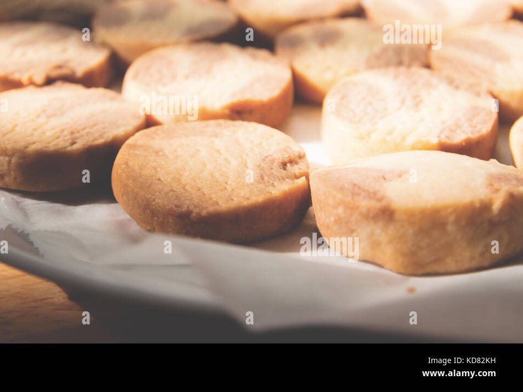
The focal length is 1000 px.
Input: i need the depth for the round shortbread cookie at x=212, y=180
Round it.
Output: 22 centimeters
